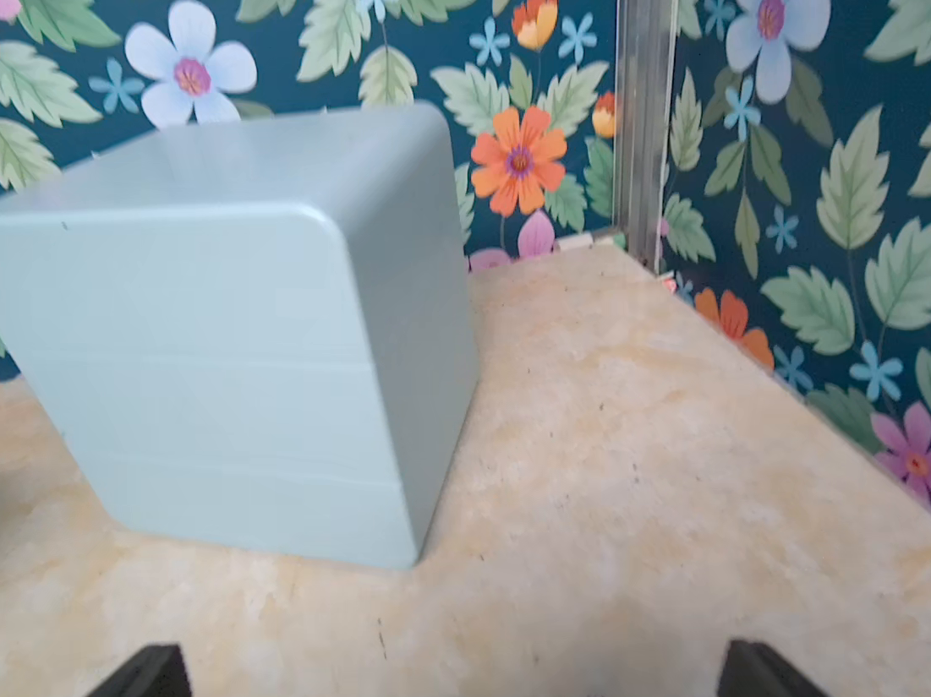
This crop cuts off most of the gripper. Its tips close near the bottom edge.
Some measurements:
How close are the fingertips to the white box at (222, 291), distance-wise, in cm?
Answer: 14.5
